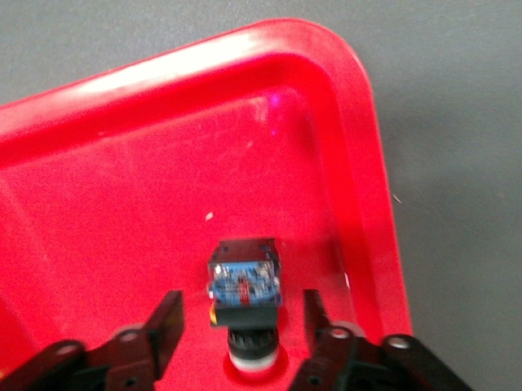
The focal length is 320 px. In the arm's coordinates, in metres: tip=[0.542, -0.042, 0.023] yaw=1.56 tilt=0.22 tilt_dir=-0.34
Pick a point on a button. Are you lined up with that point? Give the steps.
Button: pixel (245, 281)
Spot straight below the gripper: (243, 318)
Error right in the picture ≈ 0.003 m
Error up in the picture ≈ 0.024 m
Picture right, in the arm's axes = (cos(yaw), sin(yaw)) = (cos(1.56), sin(1.56)) = (0.011, 1.000)
Picture up, in the arm's axes = (-sin(yaw), cos(yaw)) = (-1.000, 0.011)
Move = error right * picture right + error up * picture up = 0.003 * (0.011, 1.000) + 0.024 * (-1.000, 0.011) = (-0.024, 0.003) m
New position = tip + move = (0.542, -0.042) + (-0.024, 0.003) = (0.518, -0.039) m
Distance to move = sqrt((-0.024)^2 + 0.003^2) = 0.024 m
Lined up (within 0.02 m)? 0.024 >= 0.02, so no
